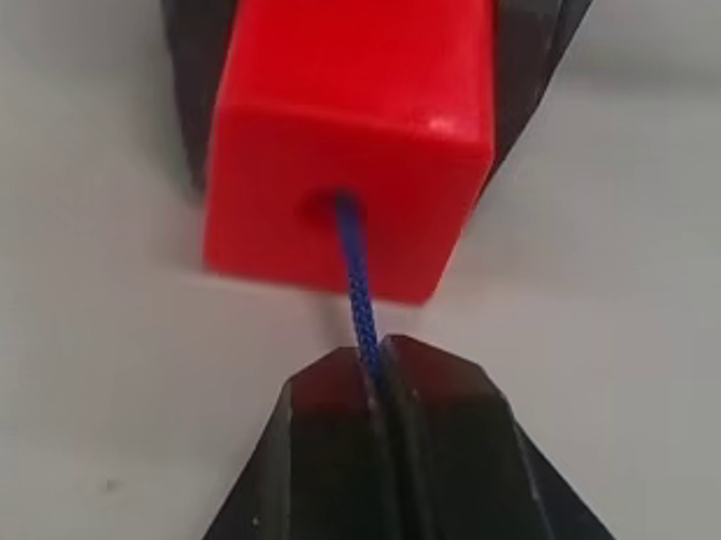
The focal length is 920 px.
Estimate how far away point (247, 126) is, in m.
0.094
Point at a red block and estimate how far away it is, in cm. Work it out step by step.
Pixel: (352, 117)
Endpoints: (218, 100), (493, 146)
Apparent size = √((493 − 218)² + (146 − 100)²) = 279 px
True size ≈ 2.8 cm
Depth = focal length × true size / apparent size = 920 × 2.8 / 279 = 9.2 cm
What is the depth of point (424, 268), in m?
0.107
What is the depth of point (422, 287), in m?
0.110
